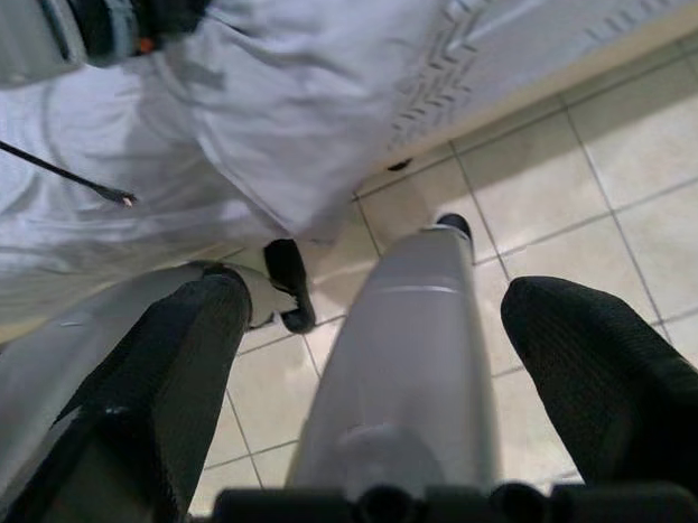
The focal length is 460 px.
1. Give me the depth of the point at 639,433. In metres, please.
I'd estimate 0.06 m.
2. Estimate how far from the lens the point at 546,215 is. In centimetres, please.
It's 71 cm away.
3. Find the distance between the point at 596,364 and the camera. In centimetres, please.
7 cm, roughly.
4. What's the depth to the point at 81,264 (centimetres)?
About 46 cm.
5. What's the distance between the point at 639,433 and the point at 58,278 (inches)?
The distance is about 21 in.
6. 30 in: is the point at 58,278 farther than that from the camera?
no
